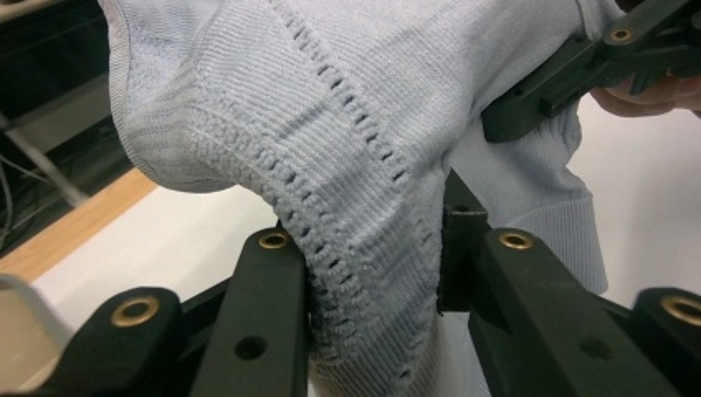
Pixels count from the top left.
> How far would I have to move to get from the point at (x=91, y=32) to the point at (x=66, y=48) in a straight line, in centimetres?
11.9 cm
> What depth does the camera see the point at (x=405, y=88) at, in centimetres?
7.8 cm
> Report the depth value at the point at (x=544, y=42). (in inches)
4.6 in
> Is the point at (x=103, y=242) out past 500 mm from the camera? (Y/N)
N
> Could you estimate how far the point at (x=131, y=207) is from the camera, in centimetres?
38.2 cm
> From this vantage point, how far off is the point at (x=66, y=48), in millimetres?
1388 mm
